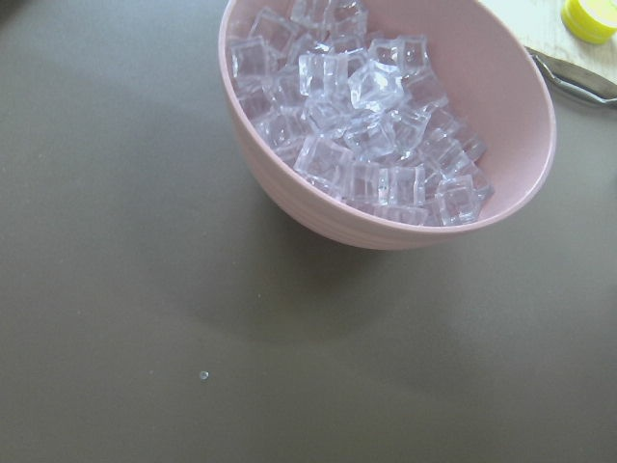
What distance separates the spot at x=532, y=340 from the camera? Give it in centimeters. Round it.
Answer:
31 centimeters
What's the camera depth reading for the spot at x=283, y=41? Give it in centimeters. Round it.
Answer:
26 centimeters
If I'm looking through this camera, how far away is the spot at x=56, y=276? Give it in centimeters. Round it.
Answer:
24 centimeters
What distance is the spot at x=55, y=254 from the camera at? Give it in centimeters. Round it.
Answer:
24 centimeters
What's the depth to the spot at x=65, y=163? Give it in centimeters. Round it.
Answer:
26 centimeters
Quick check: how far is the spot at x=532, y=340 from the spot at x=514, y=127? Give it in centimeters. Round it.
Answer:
15 centimeters
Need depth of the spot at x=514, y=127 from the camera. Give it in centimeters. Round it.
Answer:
26 centimeters
